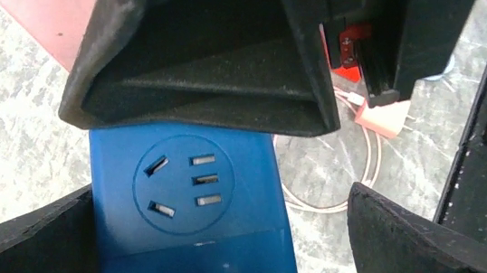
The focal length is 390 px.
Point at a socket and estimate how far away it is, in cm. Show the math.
Position in the image: (193, 231)
Opposite edges: (96, 222), (283, 202)
Size in pixels = √((283 - 96)² + (222 - 202)²) = 188 px
Physical size ≈ 5.5 cm
Depth = focal length × physical size / size in pixels = 390 × 5.5 / 188 = 11.4 cm
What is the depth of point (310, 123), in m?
0.095
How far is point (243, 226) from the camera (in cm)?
11.0
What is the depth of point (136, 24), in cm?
6.1
